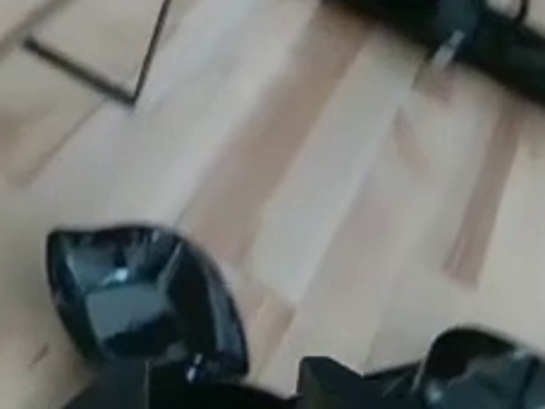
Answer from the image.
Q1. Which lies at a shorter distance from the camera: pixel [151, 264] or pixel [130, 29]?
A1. pixel [151, 264]

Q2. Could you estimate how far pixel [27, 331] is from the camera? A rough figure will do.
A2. 34 centimeters

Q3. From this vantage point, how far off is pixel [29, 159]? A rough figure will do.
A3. 41 centimeters

